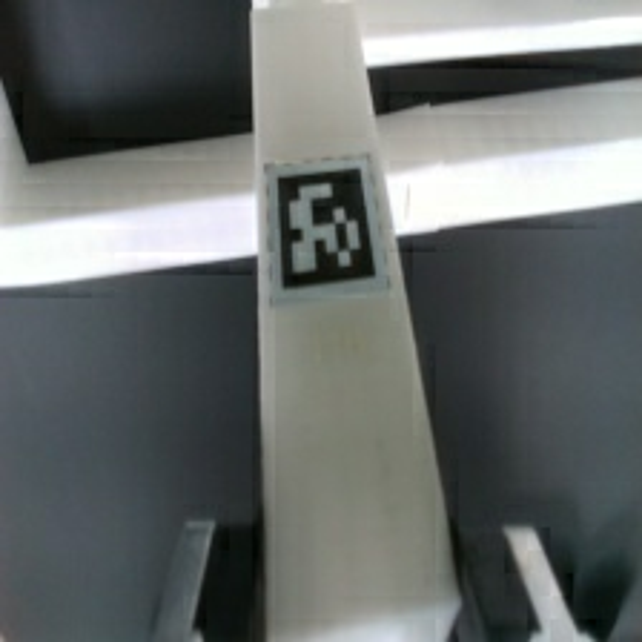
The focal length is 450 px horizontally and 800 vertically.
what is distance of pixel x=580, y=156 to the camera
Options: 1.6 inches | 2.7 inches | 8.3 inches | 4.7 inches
8.3 inches
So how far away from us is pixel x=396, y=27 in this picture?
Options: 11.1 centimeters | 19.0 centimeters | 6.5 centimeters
19.0 centimeters
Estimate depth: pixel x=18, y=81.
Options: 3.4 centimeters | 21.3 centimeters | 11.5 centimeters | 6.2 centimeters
21.3 centimeters
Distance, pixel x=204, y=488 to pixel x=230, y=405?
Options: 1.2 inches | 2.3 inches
2.3 inches
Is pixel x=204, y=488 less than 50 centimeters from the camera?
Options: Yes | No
Yes
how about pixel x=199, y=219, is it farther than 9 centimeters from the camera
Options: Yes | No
Yes
